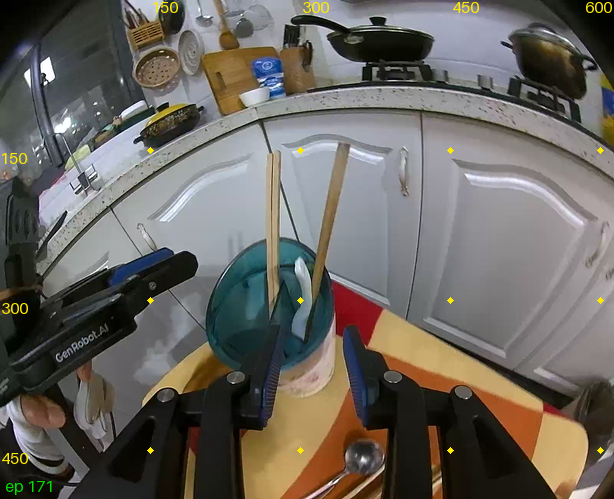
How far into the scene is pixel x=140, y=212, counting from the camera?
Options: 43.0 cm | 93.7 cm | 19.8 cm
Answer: 43.0 cm
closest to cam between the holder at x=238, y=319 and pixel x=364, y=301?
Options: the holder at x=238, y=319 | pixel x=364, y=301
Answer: the holder at x=238, y=319
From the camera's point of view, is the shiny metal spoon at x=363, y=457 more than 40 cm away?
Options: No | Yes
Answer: No
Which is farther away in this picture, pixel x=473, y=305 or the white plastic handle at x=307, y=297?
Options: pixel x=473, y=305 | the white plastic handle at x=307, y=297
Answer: pixel x=473, y=305
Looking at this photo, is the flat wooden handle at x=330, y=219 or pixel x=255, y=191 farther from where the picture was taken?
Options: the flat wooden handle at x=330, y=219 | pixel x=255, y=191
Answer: pixel x=255, y=191
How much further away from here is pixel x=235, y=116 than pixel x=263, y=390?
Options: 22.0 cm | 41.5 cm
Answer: 41.5 cm
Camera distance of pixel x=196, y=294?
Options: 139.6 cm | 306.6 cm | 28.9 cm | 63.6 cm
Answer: 63.6 cm
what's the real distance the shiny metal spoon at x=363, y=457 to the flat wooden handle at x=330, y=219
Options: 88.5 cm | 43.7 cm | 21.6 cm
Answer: 21.6 cm
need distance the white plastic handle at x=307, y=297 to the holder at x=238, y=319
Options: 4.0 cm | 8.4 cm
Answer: 8.4 cm
